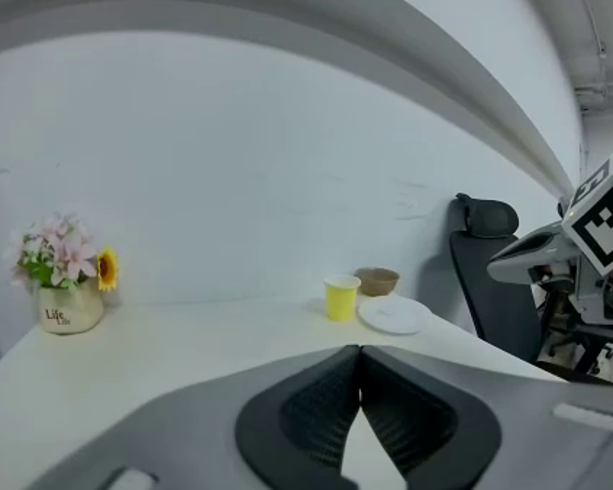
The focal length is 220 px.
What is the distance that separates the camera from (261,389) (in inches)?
2.79

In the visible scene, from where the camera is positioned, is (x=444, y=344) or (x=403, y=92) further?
(x=403, y=92)

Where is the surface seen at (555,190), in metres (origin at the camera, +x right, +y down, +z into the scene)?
(2.395, -0.548, 1.239)

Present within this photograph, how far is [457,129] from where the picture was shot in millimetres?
626

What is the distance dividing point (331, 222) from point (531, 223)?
5.219 ft

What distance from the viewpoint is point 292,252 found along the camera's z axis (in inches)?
20.49

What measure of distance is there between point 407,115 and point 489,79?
0.36 meters

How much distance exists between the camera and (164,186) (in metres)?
0.41

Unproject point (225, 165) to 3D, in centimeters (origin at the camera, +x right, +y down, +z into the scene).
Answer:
(-17.1, -16.0, 43.9)

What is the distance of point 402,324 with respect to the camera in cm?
37.7

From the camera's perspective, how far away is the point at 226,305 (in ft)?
1.53

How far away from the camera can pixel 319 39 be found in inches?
16.80

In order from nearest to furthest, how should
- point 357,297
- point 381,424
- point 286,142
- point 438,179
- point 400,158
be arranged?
point 381,424
point 286,142
point 357,297
point 400,158
point 438,179

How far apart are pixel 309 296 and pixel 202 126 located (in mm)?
437

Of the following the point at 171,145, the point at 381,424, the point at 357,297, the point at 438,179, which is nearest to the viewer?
the point at 381,424

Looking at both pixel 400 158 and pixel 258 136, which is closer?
pixel 258 136

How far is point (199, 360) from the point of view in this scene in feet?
0.96

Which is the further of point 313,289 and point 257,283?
point 313,289

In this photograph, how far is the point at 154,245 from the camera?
1.392 ft

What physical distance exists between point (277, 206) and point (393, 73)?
20.44 inches

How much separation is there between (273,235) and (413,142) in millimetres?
496

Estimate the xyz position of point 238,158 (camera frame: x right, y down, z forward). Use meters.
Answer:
(-0.146, -0.177, 0.444)

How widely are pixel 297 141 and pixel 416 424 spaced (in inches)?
20.24
